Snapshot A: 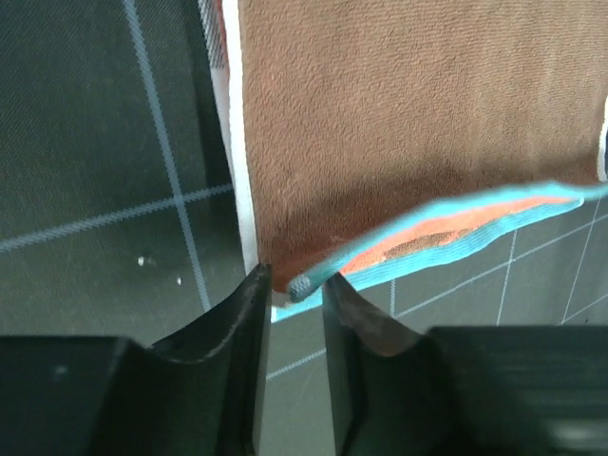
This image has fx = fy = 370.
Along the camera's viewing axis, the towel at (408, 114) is 0.166 metres out.
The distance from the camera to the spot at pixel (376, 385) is 0.051 metres.
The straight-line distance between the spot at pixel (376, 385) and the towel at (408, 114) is 0.141 metres.
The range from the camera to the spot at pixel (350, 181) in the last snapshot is 0.164 metres.
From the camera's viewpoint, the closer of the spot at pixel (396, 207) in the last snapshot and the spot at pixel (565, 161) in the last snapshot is the spot at pixel (396, 207) in the last snapshot.
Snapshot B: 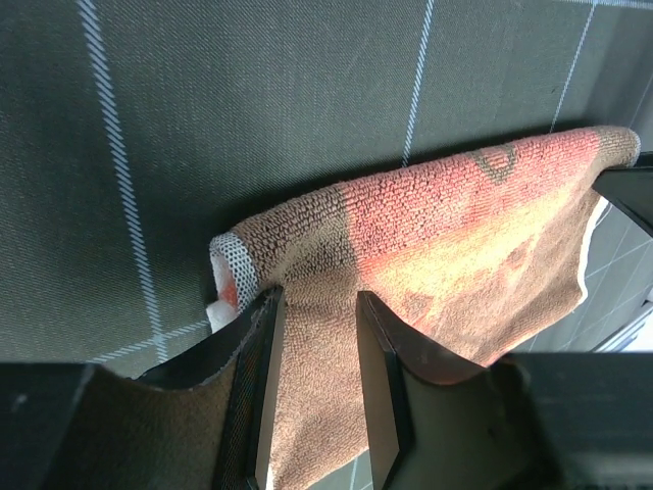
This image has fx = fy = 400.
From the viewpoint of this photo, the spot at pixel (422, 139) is 0.163 metres away.
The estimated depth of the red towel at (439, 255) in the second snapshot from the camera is 0.177 metres.
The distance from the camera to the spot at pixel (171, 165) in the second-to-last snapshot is 0.135 metres.
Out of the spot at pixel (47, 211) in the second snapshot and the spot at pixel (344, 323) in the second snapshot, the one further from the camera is the spot at pixel (344, 323) in the second snapshot.
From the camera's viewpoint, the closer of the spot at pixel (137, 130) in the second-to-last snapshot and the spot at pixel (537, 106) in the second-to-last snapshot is the spot at pixel (137, 130) in the second-to-last snapshot.
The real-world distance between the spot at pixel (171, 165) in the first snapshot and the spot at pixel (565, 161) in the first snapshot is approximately 0.235 metres.
